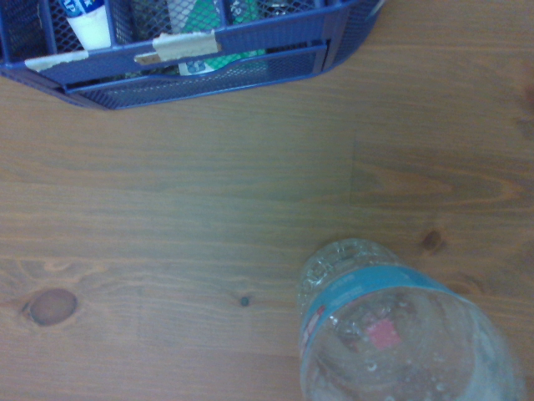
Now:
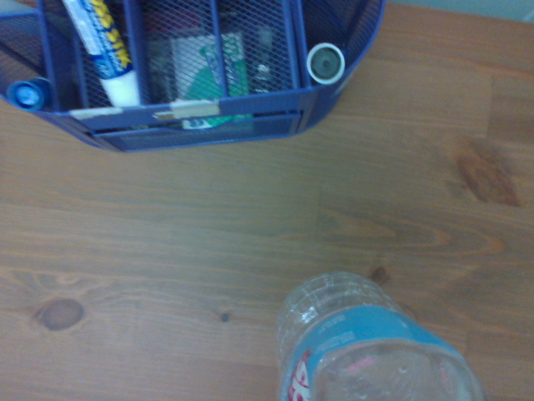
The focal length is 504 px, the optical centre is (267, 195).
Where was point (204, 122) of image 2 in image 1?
[205, 65]
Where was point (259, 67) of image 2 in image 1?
out of view
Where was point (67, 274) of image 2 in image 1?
[55, 259]
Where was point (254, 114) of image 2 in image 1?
[266, 50]
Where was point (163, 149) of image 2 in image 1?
[158, 101]
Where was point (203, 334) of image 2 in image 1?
[220, 322]
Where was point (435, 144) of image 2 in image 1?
[499, 74]
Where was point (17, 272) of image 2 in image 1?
out of view
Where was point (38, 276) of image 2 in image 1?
[22, 263]
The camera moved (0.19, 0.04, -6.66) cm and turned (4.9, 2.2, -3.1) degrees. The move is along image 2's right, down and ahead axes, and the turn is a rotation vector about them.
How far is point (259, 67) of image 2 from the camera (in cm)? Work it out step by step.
Same point in image 1: out of view, so can't triangulate
Estimated depth ≈ 33.4 cm
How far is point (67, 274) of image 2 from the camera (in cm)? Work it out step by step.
Same point in image 1: (55, 259)
Lens distortion: small
Corrected for the turn = (55, 259) rotated by (-4.9, -2.2, 3.1) degrees = (24, 292)
Disparity in x = 24 - 67 = -43 px
Pixels from centre = 24 - 267 = -243 px
Depth = (focal length * move right - pixels from centre * move ahead) / disparity = (504 * 0.19 - (-243) * (-6.66)) / (-43) = (95.76 - 1618.38) / (-43) = -1522.62 / (-43) = 35.4 cm
